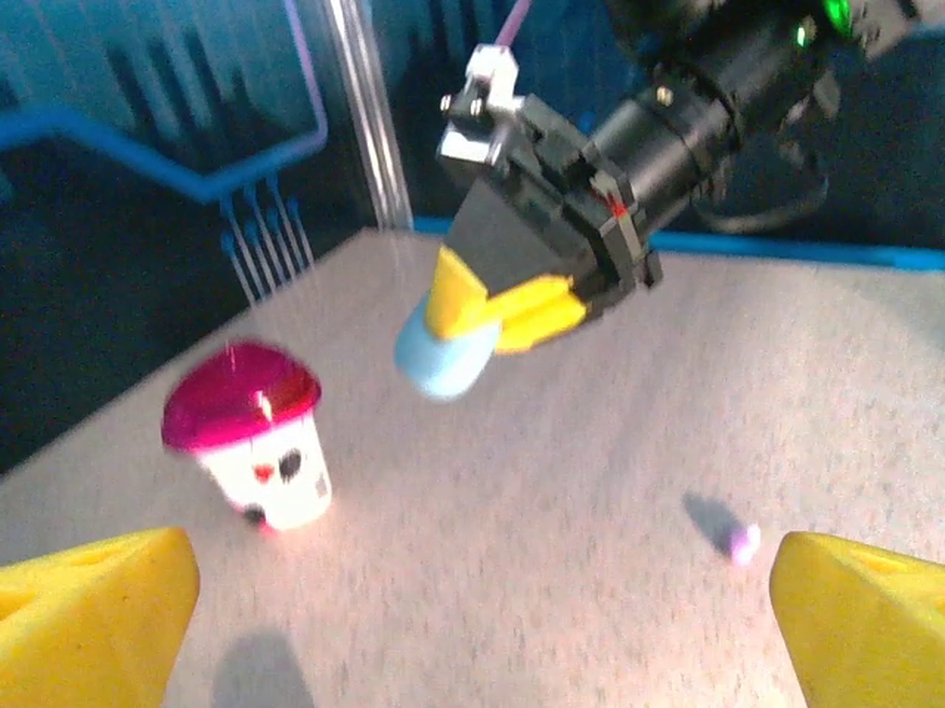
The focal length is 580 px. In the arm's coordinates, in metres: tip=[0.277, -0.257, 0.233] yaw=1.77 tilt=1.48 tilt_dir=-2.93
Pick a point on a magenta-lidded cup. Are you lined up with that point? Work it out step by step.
Magenta-lidded cup: pixel (241, 413)
Going straight down, the gripper lands: below the image
Gap right in the image ≈ -0.162 m
Gap up in the image ≈ 0.206 m
Image right, in the arm's axes = (cos(yaw), sin(yaw)) = (cos(1.77), sin(1.77)) = (-0.198, 0.980)
Image up, in the arm's axes = (-sin(yaw), cos(yaw)) = (-0.980, -0.198)
Move = gap right * image right + gap up * image up = -0.162 * (-0.198, 0.980) + 0.206 * (-0.980, -0.198) = (-0.170, -0.200) m
Target = tip + move = (0.277, -0.257) + (-0.170, -0.200) = (0.107, -0.457) m
Distance to move = sqrt((-0.170)^2 + (-0.200)^2) = 0.262 m
Lined up (within 0.02 m)? 0.262 >= 0.02, so no
